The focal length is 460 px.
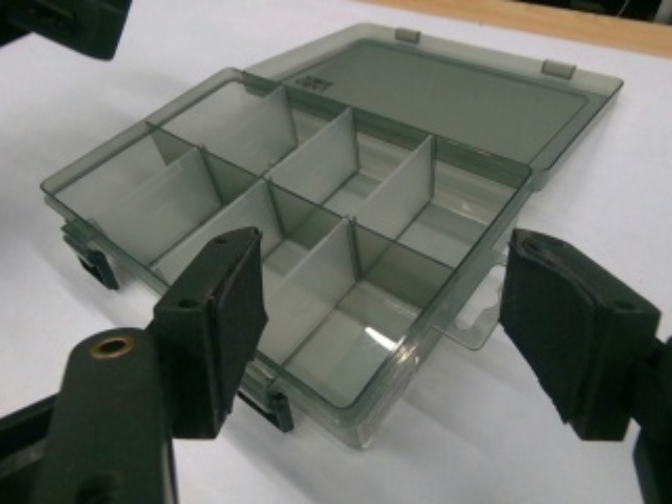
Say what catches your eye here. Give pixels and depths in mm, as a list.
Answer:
- dark latches [87, 257]: 209 mm

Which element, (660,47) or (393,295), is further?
(660,47)

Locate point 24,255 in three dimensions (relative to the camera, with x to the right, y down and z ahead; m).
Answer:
(-0.172, 0.002, 0.253)

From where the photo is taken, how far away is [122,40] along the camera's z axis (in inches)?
16.68

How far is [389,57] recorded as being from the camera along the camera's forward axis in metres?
0.339

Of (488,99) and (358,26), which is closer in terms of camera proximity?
(488,99)

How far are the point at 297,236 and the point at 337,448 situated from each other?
10.0 cm

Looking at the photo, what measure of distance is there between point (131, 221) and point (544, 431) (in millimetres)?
196

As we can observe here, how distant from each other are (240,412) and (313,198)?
11.2 cm

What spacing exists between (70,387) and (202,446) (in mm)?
125

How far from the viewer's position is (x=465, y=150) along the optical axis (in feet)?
0.674

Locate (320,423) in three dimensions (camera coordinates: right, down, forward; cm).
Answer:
(-0.6, 6.4, 16.9)

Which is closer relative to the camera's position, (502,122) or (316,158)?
(316,158)

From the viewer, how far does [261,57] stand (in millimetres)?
376

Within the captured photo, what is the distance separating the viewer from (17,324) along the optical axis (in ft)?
0.731

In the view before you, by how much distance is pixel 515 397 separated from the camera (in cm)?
17.0

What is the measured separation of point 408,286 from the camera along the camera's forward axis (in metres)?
0.189

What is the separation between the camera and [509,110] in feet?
0.920
